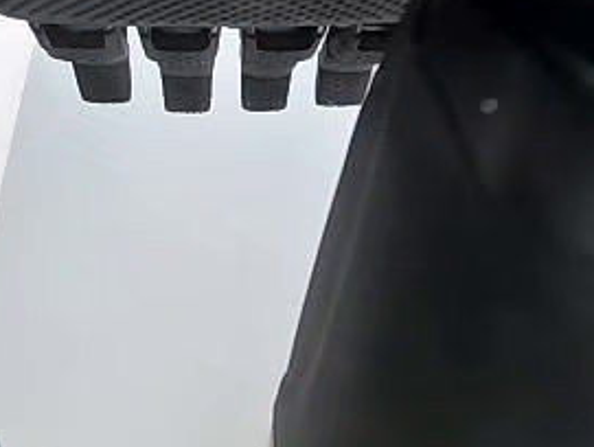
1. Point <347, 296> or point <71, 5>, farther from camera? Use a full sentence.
From the camera's viewpoint, the farther of point <347, 296> and point <71, 5> is point <71, 5>.
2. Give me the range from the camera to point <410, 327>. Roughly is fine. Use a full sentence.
Point <410, 327> sits 6 cm from the camera.
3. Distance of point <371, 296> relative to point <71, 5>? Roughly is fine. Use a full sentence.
The estimated distance from point <371, 296> to point <71, 5> is 6 cm.
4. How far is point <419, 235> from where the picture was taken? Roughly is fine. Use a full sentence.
The estimated depth of point <419, 235> from the camera is 5 cm.
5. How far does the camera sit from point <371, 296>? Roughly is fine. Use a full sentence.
By my estimate, point <371, 296> is 6 cm from the camera.
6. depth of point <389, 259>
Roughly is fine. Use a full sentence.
From where the picture was taken, point <389, 259> is about 6 cm away.
